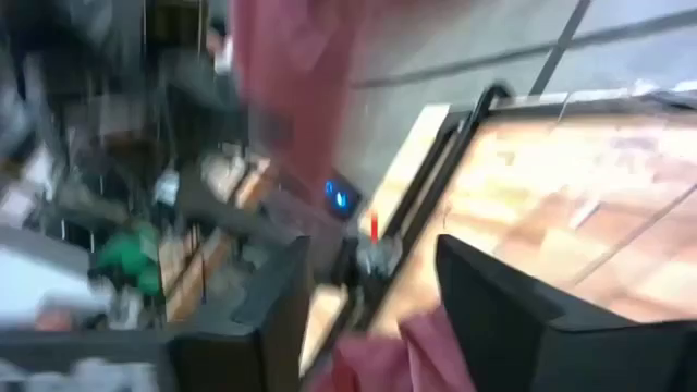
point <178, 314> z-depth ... 144.1 cm
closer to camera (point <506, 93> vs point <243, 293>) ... point <243, 293>
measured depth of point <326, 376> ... 51.3 cm
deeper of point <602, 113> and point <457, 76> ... point <457, 76>
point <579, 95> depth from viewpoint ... 51.0 cm
